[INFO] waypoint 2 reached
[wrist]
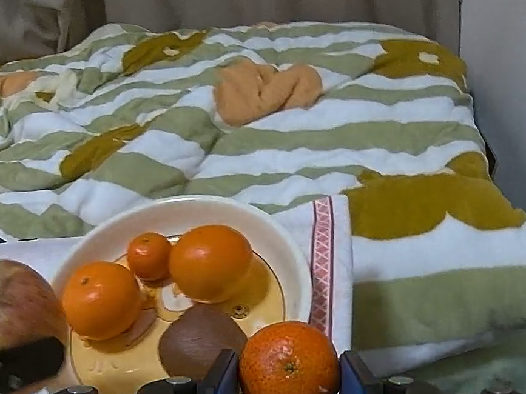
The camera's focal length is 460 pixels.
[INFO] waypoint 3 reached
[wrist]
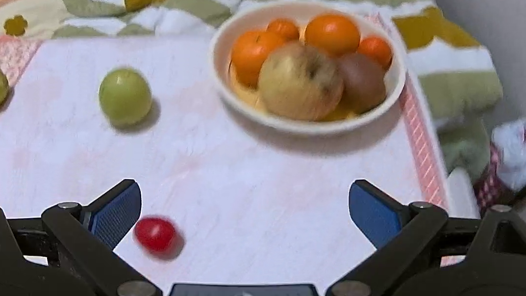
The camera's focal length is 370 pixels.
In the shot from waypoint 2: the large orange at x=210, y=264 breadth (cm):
5.8
